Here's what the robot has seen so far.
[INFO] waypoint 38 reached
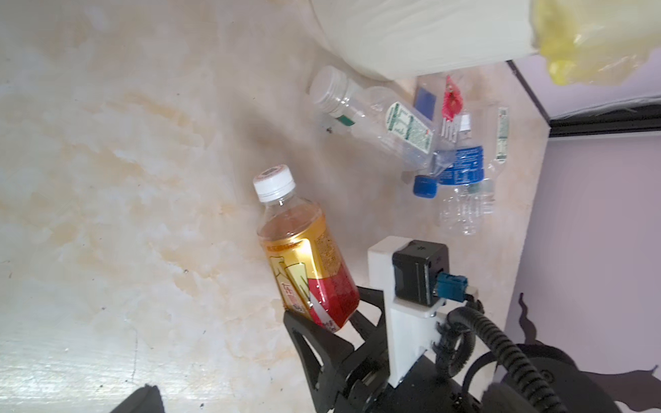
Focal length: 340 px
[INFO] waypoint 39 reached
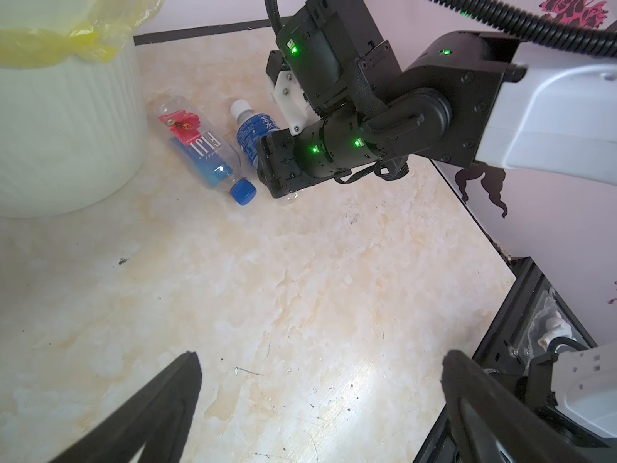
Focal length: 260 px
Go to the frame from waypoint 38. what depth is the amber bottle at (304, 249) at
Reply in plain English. The amber bottle at (304, 249) lies at roughly 10.2 in from the camera.
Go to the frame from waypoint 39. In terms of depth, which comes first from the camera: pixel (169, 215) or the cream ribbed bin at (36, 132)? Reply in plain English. Of pixel (169, 215) and the cream ribbed bin at (36, 132), the camera is closer to the cream ribbed bin at (36, 132).
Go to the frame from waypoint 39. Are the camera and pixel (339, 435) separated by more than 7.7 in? Yep
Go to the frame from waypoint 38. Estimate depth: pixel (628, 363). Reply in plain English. Relative to the camera, pixel (628, 363) sits at a depth of 24.4 in.
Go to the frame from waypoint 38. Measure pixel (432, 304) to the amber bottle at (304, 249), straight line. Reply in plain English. Pixel (432, 304) and the amber bottle at (304, 249) sit about 3.9 in from each other.
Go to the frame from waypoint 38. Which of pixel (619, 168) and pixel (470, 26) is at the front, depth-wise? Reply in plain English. When pixel (619, 168) and pixel (470, 26) are compared by distance to the camera, the closer is pixel (470, 26).
